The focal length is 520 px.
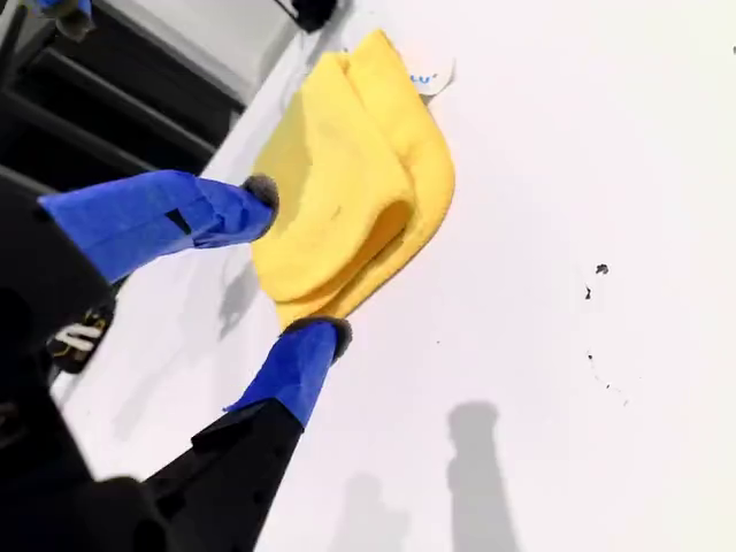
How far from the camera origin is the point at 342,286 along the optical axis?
24.4cm

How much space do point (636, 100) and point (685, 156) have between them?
0.03 metres

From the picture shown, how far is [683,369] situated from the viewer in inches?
4.80

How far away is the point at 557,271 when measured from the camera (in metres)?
0.16

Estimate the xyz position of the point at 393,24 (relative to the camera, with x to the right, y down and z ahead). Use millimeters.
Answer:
(14, -161, 335)

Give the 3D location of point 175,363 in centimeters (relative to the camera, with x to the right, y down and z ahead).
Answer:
(-14.6, 6.5, 38.6)

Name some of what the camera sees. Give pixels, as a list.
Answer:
- towel [346,185]

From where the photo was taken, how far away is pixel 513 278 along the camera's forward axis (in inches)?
6.77

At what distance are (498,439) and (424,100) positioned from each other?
0.590 ft

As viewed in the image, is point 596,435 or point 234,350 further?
point 234,350

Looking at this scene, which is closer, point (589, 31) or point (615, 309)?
point (615, 309)

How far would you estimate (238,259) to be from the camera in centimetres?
37.0

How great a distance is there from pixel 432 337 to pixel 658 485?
8.8cm

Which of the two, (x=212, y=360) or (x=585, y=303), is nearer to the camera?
(x=585, y=303)

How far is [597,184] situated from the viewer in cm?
16.1

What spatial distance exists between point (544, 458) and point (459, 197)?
10.9 centimetres

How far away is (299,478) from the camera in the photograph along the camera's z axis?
0.22 metres

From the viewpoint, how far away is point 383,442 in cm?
18.8
